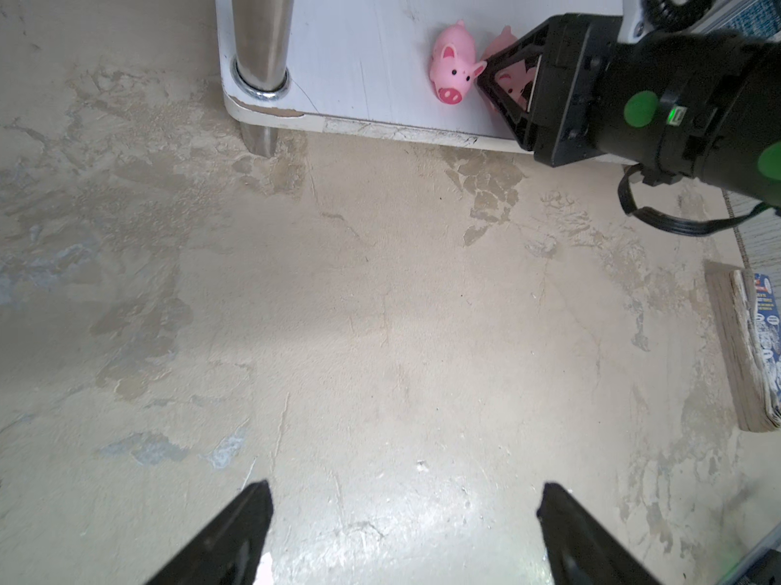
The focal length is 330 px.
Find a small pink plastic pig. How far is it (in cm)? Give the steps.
Location: (455, 66)
Endpoints: (429, 77), (475, 52)
Span in pixels = √((475 - 429)² + (77 - 52)²) = 52 px
Physical span ≈ 3.5 cm
Distance from the camera = focal length · physical span / span in pixels = 330 · 3.5 / 52 = 22.2 cm
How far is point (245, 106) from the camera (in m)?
0.18
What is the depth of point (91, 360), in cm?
18.3
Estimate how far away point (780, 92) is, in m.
0.12
